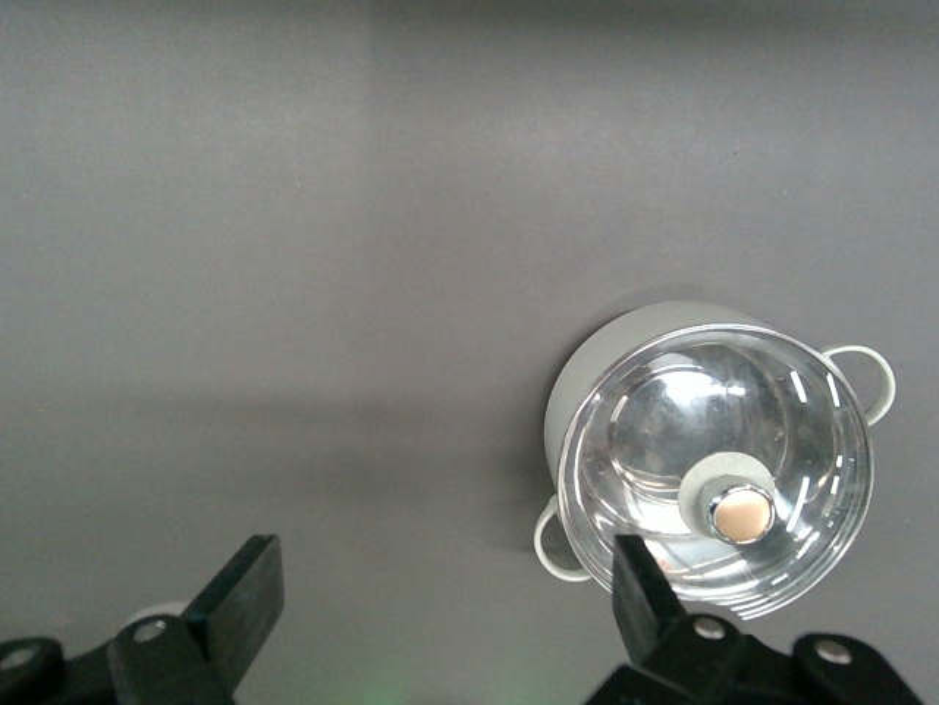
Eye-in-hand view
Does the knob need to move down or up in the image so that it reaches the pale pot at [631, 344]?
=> up
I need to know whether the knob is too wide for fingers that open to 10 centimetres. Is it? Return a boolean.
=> false
